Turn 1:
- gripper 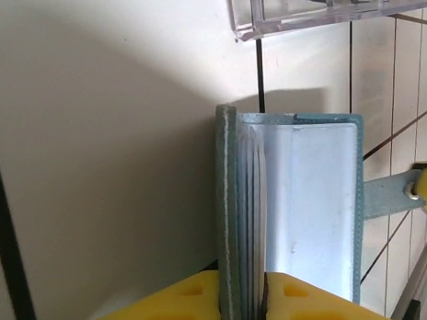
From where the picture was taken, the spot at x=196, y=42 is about 4.6 inches away.
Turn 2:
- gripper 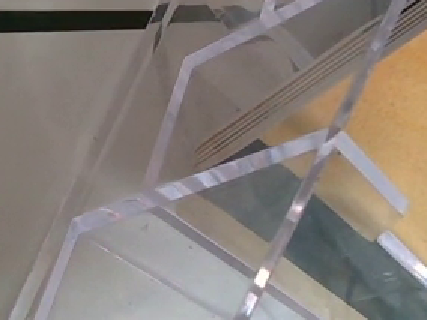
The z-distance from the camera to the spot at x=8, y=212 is 4.0 inches.
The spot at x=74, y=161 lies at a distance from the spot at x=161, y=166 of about 0.8 inches.
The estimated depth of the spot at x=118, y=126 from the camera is 4.7 inches.
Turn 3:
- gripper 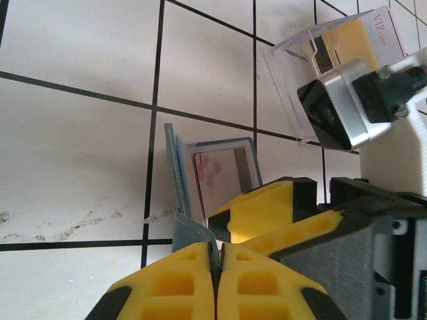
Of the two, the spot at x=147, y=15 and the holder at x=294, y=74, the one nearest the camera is the spot at x=147, y=15.
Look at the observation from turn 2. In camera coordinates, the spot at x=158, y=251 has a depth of 4.7 inches.
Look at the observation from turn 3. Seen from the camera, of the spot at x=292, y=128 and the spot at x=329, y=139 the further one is the spot at x=292, y=128.
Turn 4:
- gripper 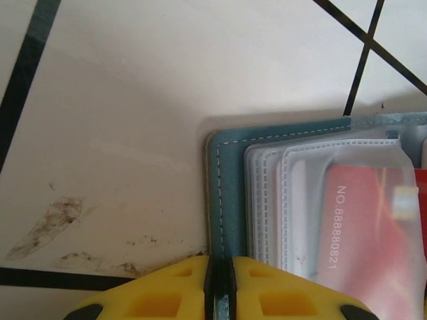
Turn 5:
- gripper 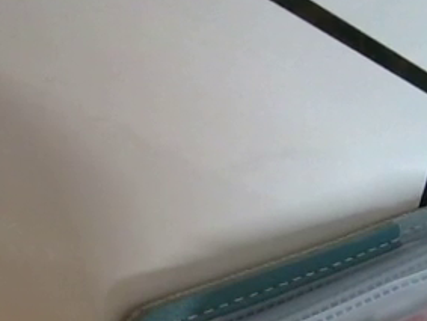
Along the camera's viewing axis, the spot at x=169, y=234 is 3.8 inches out.
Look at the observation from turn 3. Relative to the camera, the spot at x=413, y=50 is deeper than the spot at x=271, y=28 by 7.4 inches.
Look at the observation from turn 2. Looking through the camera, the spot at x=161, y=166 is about 4.9 inches away.
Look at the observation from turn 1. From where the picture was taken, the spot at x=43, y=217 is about 3.3 inches away.
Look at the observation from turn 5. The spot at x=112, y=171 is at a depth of 3.6 inches.
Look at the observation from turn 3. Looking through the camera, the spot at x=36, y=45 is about 6.6 inches away.
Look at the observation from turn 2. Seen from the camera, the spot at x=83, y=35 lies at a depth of 4.4 inches.
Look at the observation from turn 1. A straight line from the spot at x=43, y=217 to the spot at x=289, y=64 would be 4.7 inches long.
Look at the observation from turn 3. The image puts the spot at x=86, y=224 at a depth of 6.6 inches.
